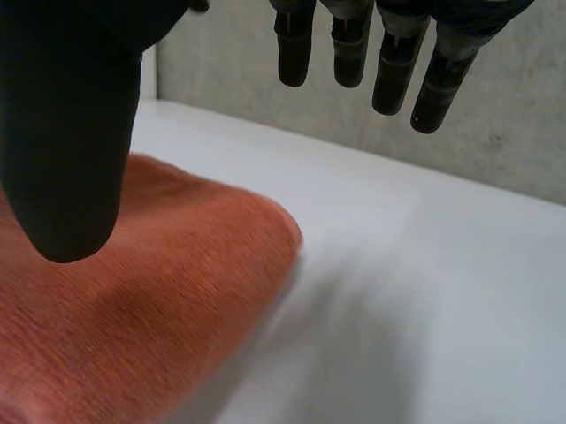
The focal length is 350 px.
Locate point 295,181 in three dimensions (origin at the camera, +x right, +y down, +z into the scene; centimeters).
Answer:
(2.1, -3.6, 45.4)

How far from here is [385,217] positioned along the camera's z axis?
1.268 feet

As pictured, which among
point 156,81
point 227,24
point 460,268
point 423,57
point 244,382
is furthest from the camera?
point 156,81

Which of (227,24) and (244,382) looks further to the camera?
(227,24)

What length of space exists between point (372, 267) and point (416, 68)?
17.33 inches

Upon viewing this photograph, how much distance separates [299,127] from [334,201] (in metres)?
0.366

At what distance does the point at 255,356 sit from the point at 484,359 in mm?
142

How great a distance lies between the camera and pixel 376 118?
64.8cm

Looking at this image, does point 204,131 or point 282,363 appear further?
point 204,131

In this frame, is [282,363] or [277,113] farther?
[277,113]

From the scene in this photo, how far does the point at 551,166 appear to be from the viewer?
1.743 feet

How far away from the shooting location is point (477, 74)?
0.545 m

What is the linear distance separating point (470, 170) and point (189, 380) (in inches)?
23.06

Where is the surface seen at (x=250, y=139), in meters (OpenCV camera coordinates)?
(-0.053, -0.127, 0.635)

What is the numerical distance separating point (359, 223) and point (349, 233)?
0.028m

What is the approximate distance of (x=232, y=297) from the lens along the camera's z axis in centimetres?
19.0

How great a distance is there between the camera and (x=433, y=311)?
25.1 cm

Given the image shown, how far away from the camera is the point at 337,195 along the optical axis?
429 mm

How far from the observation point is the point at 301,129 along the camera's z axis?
735mm

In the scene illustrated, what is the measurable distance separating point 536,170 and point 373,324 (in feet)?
1.584

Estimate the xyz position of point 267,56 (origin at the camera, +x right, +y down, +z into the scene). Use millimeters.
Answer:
(-26, -319, 724)

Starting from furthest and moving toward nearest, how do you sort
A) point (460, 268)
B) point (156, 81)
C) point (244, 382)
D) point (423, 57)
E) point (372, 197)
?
1. point (156, 81)
2. point (423, 57)
3. point (372, 197)
4. point (460, 268)
5. point (244, 382)

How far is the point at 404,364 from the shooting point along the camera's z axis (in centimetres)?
20.3
